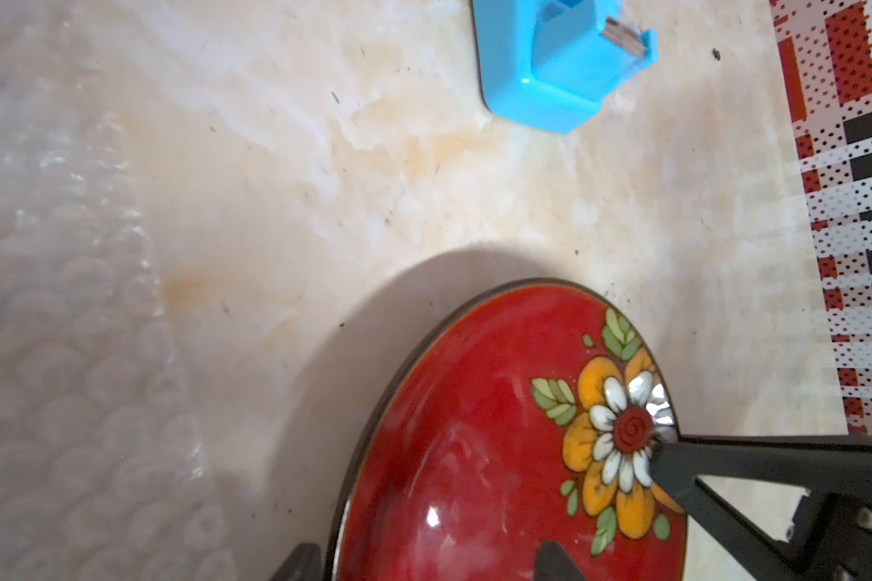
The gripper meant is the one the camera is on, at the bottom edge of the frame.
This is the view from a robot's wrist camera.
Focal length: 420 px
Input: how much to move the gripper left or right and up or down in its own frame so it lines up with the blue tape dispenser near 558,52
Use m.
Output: 0.044m right; 0.102m up
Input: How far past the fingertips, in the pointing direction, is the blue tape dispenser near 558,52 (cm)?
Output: 9.5cm
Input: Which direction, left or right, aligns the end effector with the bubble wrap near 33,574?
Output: left
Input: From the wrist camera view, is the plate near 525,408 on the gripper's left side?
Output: no
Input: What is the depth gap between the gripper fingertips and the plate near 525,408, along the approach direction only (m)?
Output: 0.056m
